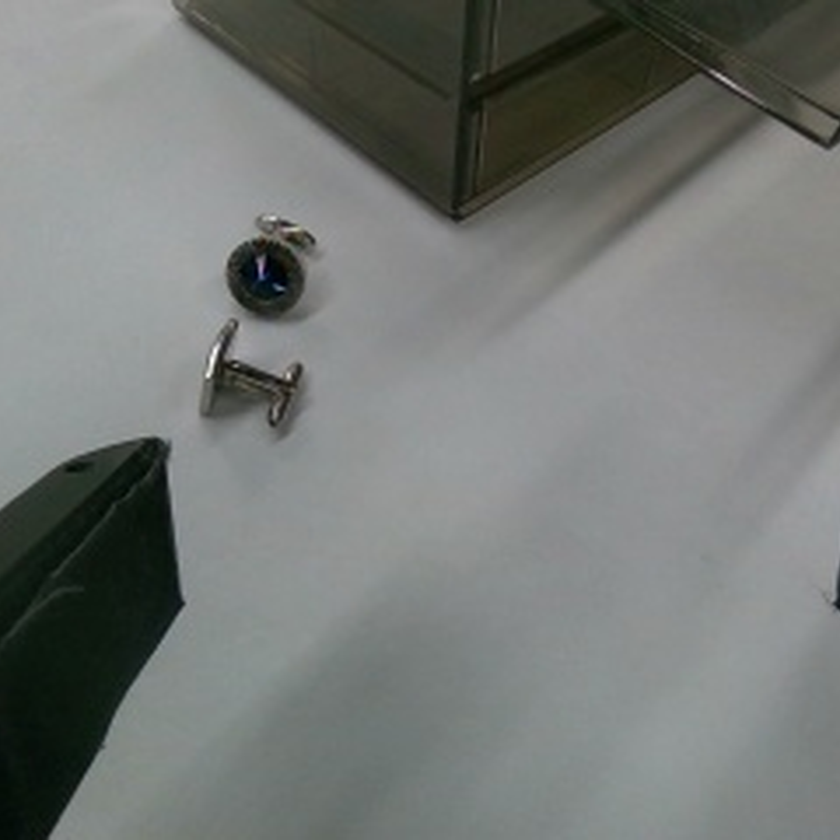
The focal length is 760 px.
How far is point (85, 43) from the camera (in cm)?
23.4
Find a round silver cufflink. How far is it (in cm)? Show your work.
Position in the image: (267, 271)
Opposite edges: (229, 255), (304, 274)
Span in pixels = √((304 − 229)² + (274 − 255)²) = 77 px
Physical span ≈ 1.7 cm
Depth = focal length × physical span ÷ span in pixels = 760 × 1.7 ÷ 77 = 16.8 cm
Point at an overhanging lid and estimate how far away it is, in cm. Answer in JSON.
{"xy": [813, 57], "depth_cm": 11.4}
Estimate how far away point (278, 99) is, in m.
0.224
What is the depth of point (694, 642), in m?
0.146
